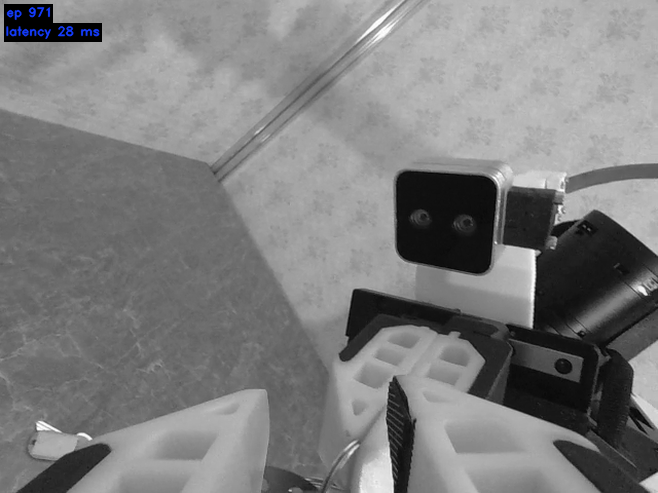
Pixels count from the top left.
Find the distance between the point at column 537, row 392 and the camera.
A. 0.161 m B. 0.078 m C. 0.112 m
A

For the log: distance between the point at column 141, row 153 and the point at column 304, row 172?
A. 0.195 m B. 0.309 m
B

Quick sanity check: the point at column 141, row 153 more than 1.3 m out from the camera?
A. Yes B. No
B

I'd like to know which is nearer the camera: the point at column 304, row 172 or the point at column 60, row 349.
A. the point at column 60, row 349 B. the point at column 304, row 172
A

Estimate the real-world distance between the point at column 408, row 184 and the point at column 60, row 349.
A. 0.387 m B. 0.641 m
A

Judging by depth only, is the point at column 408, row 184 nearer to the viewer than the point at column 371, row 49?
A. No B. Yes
B

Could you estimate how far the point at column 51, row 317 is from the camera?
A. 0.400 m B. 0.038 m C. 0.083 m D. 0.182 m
A

